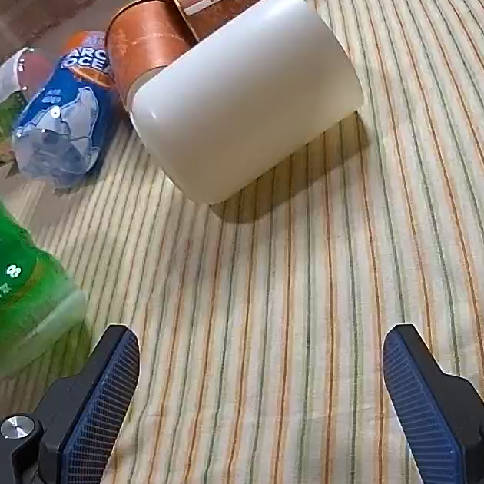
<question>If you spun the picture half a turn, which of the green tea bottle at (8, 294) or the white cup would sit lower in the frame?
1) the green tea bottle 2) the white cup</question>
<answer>2) the white cup</answer>
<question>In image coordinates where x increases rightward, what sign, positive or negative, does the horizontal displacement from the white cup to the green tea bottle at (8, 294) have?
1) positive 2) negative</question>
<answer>2) negative</answer>
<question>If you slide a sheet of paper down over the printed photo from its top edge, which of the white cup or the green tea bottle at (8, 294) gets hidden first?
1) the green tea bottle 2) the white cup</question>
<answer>2) the white cup</answer>
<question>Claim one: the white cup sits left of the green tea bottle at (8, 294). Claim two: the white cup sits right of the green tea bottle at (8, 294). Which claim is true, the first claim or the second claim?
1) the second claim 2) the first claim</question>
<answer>1) the second claim</answer>
